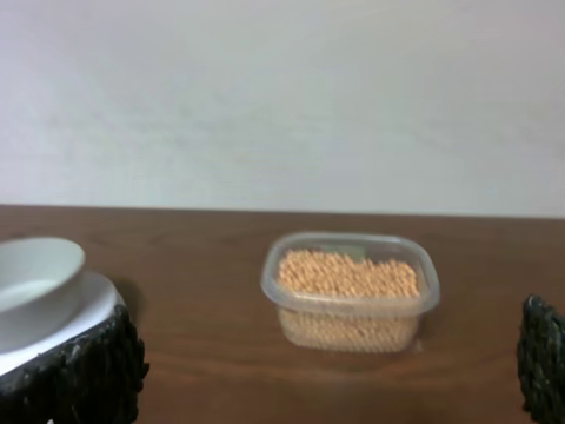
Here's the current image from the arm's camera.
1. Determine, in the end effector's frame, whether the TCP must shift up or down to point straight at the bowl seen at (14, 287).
Move down.
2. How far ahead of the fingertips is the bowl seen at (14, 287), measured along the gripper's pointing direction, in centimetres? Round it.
That'd be 23 cm.
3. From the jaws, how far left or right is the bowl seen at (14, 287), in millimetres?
It's 299 mm left.
